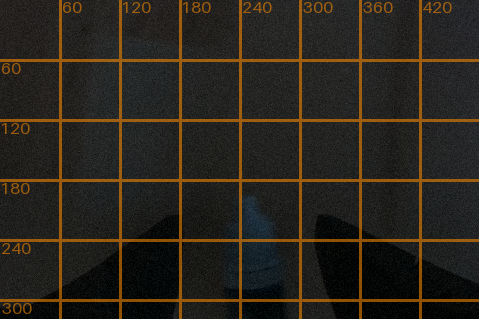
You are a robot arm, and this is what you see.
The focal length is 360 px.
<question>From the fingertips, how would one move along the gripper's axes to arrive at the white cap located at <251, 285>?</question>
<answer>left by 0.003 m; down by 0.007 m; back by 0.014 m</answer>
